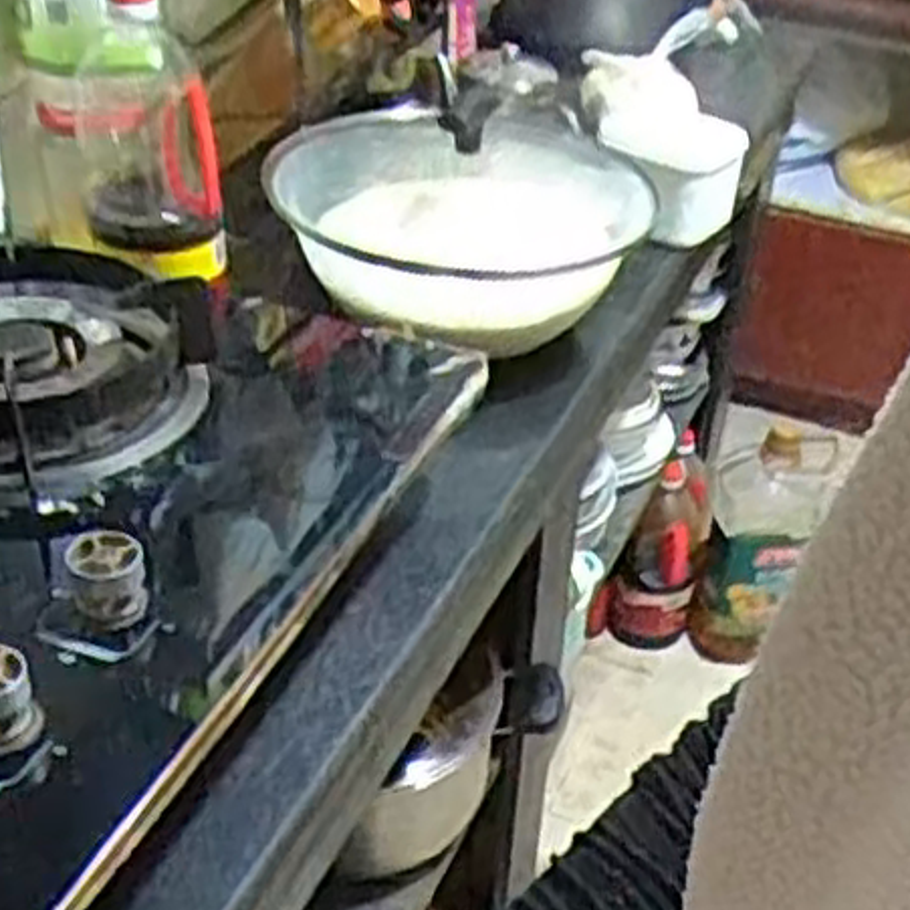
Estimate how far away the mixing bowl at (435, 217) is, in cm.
103.1
